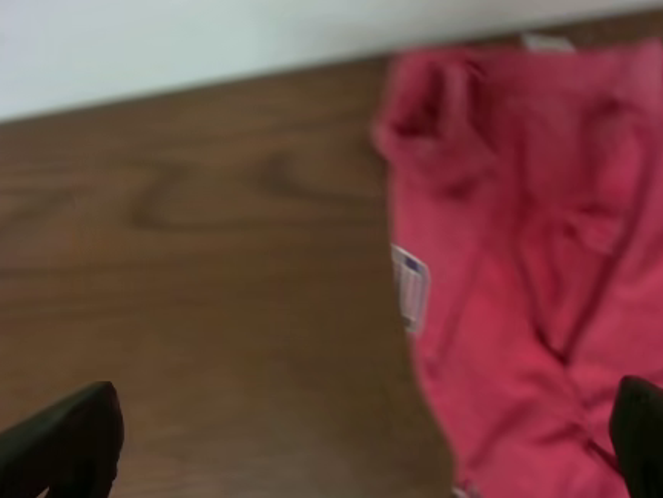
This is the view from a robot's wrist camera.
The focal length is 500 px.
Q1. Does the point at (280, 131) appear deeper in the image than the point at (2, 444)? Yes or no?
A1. Yes

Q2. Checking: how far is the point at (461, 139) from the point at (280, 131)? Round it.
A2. Approximately 0.13 meters.

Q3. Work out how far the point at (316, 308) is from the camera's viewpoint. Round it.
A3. That's 0.31 meters.

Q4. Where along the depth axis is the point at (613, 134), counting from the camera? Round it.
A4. I'd estimate 0.30 meters.

